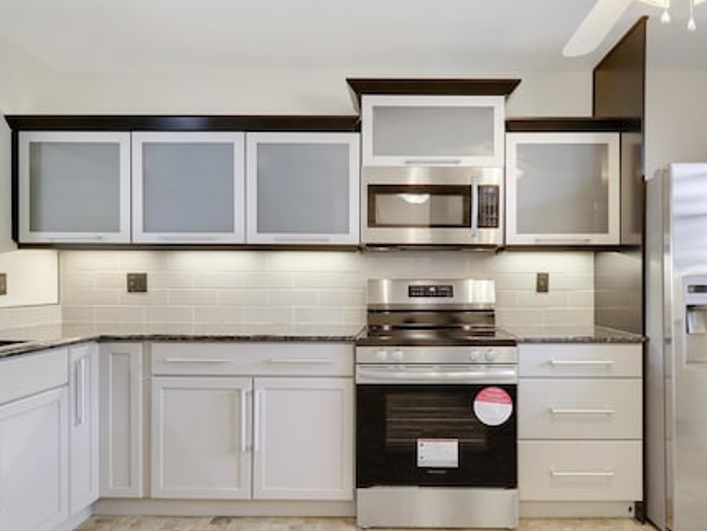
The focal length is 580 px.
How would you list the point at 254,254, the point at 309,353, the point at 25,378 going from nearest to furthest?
the point at 25,378 → the point at 309,353 → the point at 254,254

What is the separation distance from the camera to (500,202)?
2993mm

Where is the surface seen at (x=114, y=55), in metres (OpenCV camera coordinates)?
(-1.28, -1.13, 3.29)

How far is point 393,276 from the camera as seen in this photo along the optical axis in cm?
336

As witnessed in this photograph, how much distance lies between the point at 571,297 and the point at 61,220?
2.83 metres

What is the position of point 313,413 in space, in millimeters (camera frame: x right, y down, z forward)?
(-183, 701, 2755)

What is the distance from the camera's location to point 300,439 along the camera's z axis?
2757 mm

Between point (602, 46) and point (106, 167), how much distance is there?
2.70 metres

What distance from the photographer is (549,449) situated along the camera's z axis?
2.66 metres

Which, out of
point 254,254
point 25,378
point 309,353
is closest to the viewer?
point 25,378

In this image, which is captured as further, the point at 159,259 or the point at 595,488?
the point at 159,259

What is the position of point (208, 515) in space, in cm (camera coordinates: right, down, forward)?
(-70, 122, 284)

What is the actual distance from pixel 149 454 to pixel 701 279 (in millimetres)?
2646

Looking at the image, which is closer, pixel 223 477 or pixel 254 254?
pixel 223 477

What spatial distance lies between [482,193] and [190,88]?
182 centimetres

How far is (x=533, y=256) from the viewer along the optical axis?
3310mm

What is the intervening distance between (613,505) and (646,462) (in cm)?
27

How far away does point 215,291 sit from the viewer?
346 cm

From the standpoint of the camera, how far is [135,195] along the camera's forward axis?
319cm

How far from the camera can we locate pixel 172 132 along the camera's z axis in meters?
3.18

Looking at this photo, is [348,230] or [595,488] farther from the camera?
[348,230]

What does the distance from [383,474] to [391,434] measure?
19cm

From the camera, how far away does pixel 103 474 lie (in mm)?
2832
